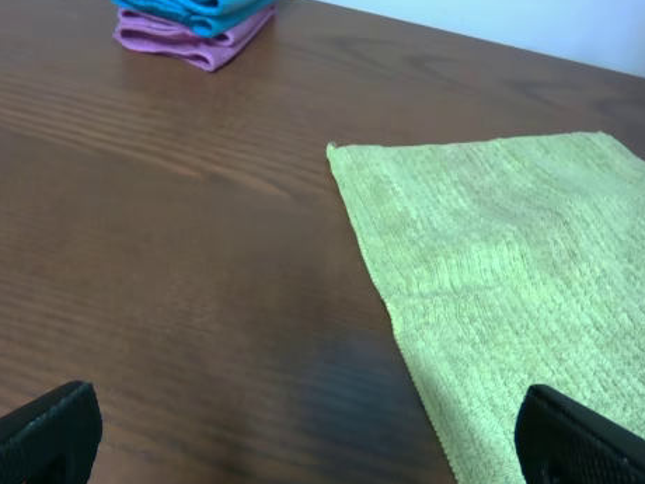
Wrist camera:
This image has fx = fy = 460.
Which sits further from the lens, the spot at pixel x=540, y=285 or the spot at pixel x=23, y=45?
=> spot at pixel x=23, y=45
Compute the depth of the spot at pixel x=285, y=223 in camera coordinates. Report lengths in millimetres. Roughly is fine.
=> 302
Which has the larger distance to the camera, the spot at pixel x=644, y=138 or the spot at pixel x=337, y=145?
=> spot at pixel x=644, y=138
